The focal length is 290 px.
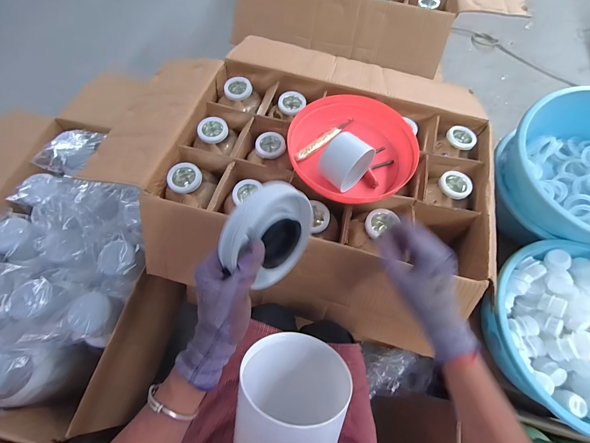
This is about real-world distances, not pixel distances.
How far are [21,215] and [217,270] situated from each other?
656 mm

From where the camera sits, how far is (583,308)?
575mm

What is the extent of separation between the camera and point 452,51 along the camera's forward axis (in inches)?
58.98

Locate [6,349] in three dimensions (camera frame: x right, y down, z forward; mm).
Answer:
(-557, 247, 564)

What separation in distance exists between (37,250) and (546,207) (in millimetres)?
1132

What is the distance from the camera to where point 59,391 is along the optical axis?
0.66m

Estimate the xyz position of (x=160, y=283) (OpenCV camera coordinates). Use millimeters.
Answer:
(-316, 146, 686)

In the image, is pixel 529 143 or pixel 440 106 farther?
pixel 529 143

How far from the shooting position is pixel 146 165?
0.52m

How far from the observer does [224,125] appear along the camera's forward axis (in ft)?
1.89

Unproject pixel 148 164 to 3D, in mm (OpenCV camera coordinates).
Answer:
(-261, -102, 520)

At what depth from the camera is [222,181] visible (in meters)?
0.54

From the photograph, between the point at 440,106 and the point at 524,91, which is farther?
the point at 524,91

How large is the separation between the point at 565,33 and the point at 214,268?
231.0cm

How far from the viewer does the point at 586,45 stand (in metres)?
1.58

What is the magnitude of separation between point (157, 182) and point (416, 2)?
0.83 meters

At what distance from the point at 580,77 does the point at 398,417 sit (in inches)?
76.96

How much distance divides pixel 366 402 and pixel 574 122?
2.619 ft

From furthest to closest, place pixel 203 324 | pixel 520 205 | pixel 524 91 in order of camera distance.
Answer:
pixel 524 91
pixel 520 205
pixel 203 324

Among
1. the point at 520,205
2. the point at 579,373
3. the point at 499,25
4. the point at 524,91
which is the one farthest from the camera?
the point at 499,25

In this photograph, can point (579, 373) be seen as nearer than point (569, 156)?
Yes

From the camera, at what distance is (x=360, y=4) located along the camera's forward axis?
2.470 feet

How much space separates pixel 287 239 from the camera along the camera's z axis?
1.217ft
